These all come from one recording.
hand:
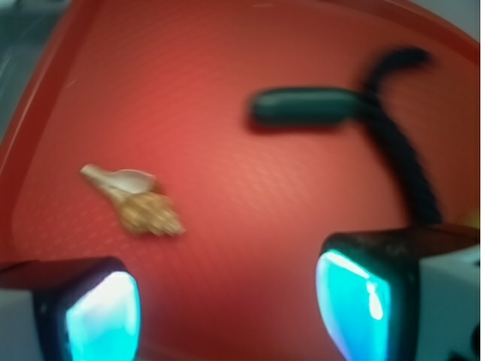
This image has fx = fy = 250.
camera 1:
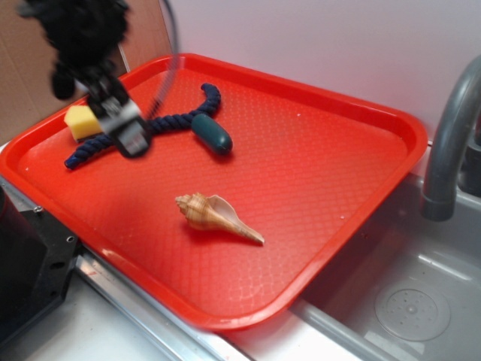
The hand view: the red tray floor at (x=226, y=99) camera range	17.3 centimetres
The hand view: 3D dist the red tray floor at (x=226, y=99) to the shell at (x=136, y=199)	9.1 centimetres
